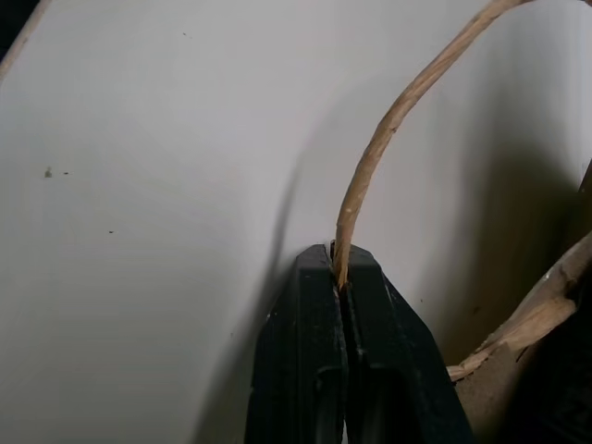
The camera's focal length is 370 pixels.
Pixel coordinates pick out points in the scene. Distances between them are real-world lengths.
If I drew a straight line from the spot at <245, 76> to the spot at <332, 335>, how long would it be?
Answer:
2.8 inches
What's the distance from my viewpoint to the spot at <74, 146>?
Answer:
3.0 inches
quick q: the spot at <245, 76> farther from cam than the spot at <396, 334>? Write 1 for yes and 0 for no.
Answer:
1
